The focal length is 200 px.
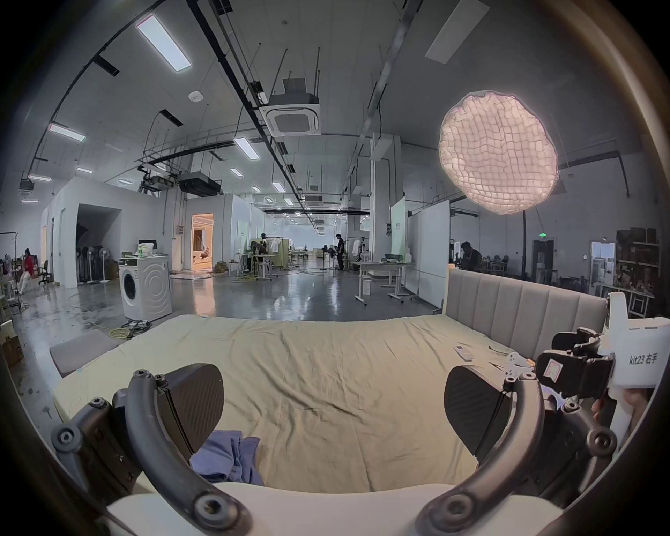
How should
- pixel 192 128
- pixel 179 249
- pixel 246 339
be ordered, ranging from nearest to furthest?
pixel 246 339, pixel 192 128, pixel 179 249

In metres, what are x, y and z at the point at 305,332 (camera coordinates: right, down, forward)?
(-0.166, 0.359, 1.072)

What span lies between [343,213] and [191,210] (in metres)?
6.45

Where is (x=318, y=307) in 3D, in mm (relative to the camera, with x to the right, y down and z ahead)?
(-280, 658, 3298)

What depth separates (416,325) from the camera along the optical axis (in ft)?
3.85

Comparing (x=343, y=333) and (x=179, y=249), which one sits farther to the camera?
(x=179, y=249)

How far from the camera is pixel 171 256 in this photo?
5909 millimetres

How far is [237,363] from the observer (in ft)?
2.28

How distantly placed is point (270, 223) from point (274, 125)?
5.20 metres

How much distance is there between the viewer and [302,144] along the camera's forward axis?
6.86 metres

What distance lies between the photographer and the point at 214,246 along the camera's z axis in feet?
22.21

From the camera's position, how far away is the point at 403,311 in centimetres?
303.0

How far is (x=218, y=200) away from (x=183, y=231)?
201.1cm

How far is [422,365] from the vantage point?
0.72 meters

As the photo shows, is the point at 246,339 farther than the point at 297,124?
No

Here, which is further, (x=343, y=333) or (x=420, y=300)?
(x=420, y=300)

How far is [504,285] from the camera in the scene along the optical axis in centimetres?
79.4

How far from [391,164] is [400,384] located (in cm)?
715.4

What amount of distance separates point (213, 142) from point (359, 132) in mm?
5371

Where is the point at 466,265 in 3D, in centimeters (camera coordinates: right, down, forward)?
(299.0, -7.2, 393.2)

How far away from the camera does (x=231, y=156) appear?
6656 mm

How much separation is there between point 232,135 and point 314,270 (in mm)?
5961

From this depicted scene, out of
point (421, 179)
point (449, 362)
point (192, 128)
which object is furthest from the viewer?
point (421, 179)
